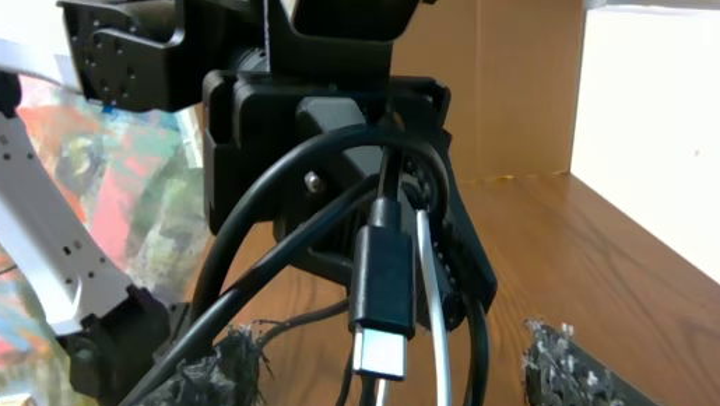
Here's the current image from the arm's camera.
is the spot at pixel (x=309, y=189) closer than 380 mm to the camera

Yes

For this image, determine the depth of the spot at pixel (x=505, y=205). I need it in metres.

Looks like 0.915 m.

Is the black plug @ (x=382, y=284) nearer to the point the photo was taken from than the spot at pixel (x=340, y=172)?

Yes

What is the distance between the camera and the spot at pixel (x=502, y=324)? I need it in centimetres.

That's 60.4 cm.

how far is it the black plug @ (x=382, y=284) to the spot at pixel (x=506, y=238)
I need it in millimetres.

Best guess: 743 mm.

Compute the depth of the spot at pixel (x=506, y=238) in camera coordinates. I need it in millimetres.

I'd estimate 802 mm.

